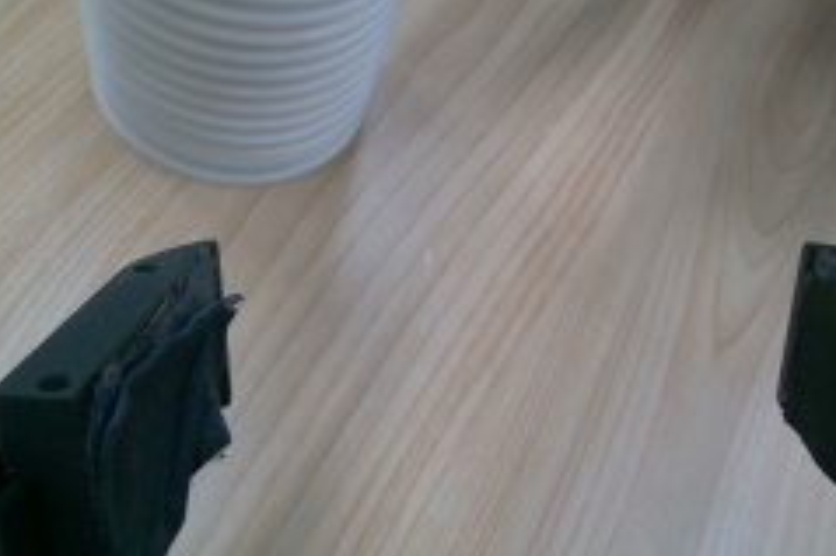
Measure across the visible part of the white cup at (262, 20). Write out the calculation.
Actual span ≈ 6.7 cm
Endpoints: (85, 20), (393, 20)
Span in the image = 393 − 85 = 308 px
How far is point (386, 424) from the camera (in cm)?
16.9
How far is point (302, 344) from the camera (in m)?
0.173
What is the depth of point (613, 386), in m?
0.189
